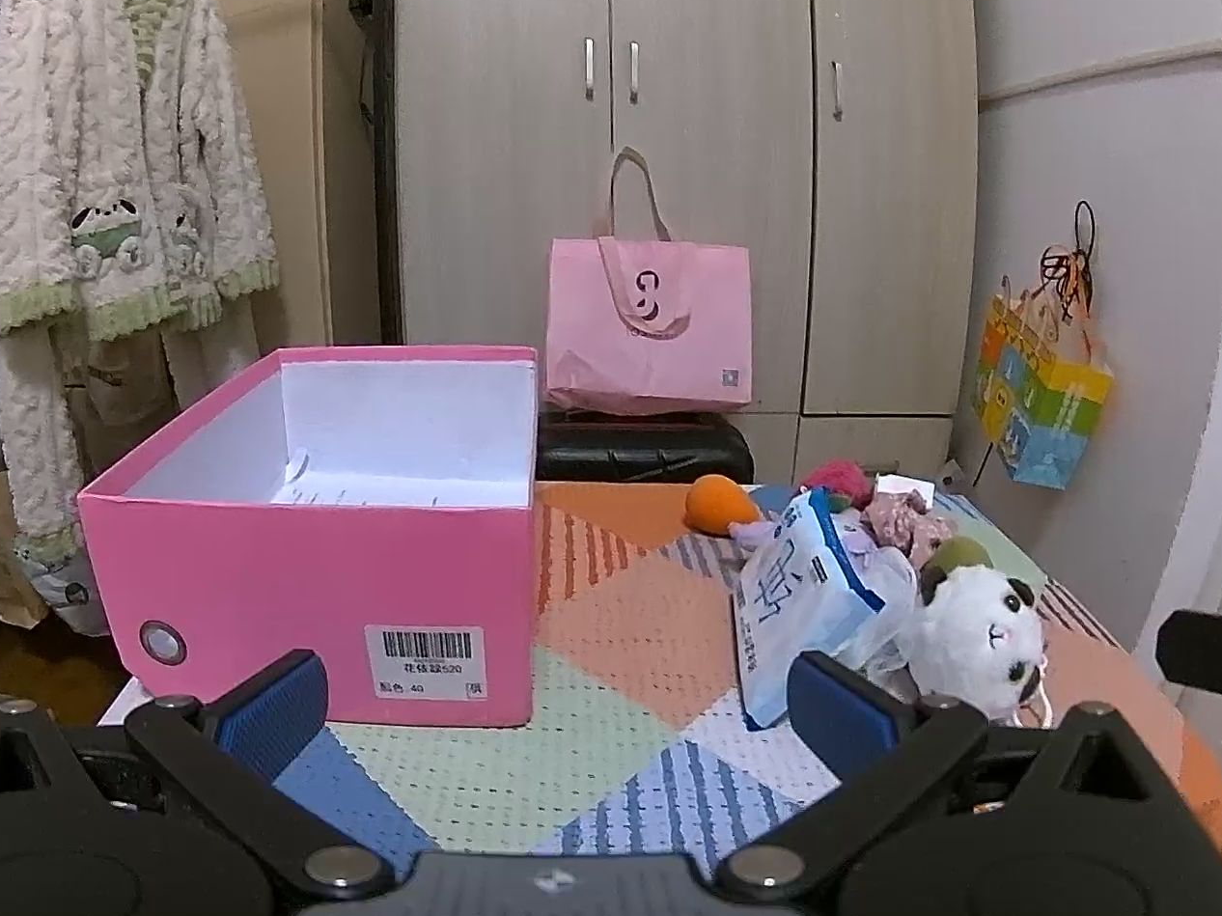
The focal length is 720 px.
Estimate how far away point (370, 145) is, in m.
1.337
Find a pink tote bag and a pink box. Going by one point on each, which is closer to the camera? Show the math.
Pink tote bag: pixel (646, 321), depth ~ 108.1 cm
Pink box: pixel (249, 557), depth ~ 27.8 cm
Depths: 27.8 < 108.1
Closer to the camera: pink box
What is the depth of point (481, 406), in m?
0.547
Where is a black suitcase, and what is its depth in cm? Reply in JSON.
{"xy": [576, 444], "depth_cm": 107.6}
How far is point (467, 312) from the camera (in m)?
1.185
